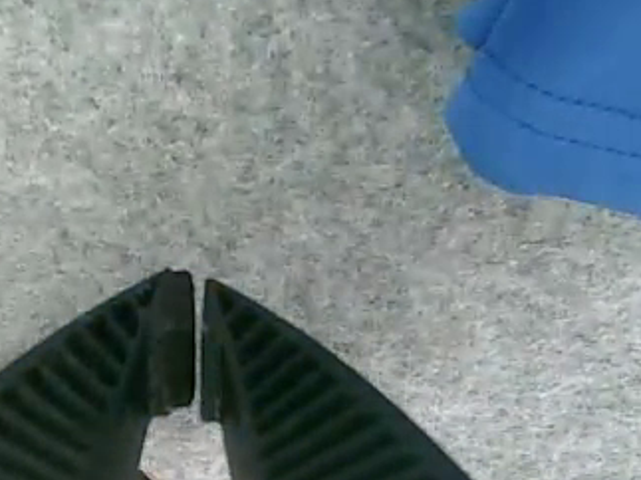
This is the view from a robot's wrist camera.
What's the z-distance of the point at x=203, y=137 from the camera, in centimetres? 18.7 centimetres
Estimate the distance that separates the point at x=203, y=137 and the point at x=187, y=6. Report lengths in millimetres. 30 millimetres
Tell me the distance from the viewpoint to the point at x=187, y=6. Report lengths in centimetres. 16.8 centimetres
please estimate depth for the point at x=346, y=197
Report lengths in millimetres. 195 millimetres
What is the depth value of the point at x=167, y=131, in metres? 0.186 metres
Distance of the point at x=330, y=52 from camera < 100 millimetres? No
